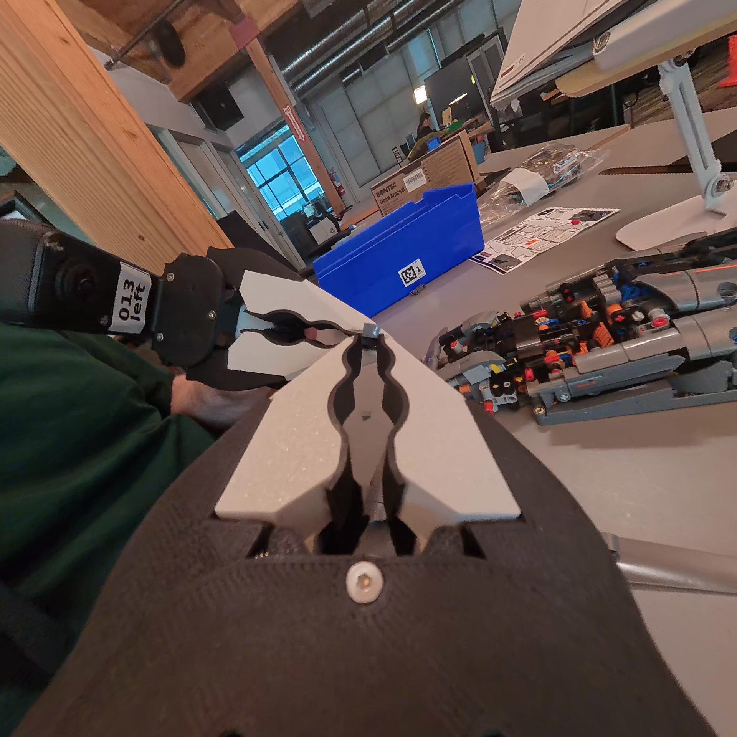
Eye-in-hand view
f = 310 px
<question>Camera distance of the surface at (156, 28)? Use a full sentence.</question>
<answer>From the viewpoint of this photo, the surface at (156, 28) is 3.494 m away.</answer>
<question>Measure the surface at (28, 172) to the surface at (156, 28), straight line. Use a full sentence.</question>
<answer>A straight line from the surface at (28, 172) to the surface at (156, 28) would be 4.899 m long.</answer>
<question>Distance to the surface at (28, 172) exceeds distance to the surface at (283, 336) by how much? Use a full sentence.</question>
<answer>The front-to-back separation from the surface at (283, 336) back to the surface at (28, 172) is 0.343 m.</answer>
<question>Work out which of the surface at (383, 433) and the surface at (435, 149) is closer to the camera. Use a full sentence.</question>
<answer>Weighing the surface at (383, 433) against the surface at (435, 149) for camera distance, the nearer is the surface at (383, 433).</answer>
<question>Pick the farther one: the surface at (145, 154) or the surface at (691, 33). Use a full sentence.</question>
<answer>Between the surface at (145, 154) and the surface at (691, 33), the one lying at greater depth is the surface at (145, 154).</answer>
